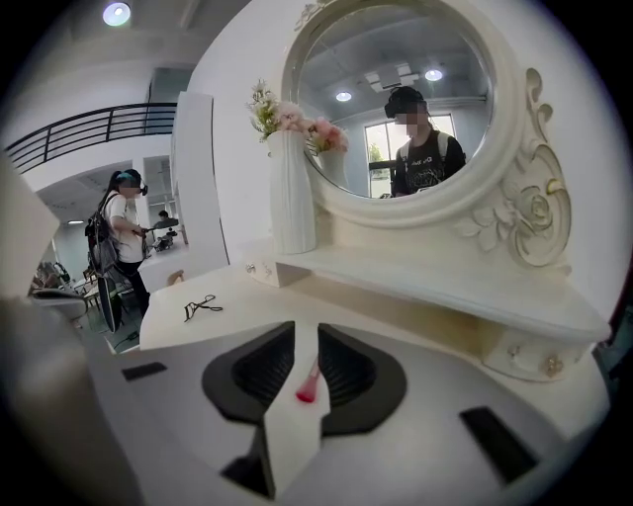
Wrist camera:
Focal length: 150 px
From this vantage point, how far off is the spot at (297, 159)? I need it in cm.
25.0 centimeters

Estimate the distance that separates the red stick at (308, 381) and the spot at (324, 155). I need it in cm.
43.8 centimeters

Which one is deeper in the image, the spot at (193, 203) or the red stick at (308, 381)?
the spot at (193, 203)

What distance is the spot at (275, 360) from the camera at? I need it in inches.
3.0 inches

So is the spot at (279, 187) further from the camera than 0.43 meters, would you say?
no

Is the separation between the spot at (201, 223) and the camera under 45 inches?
yes

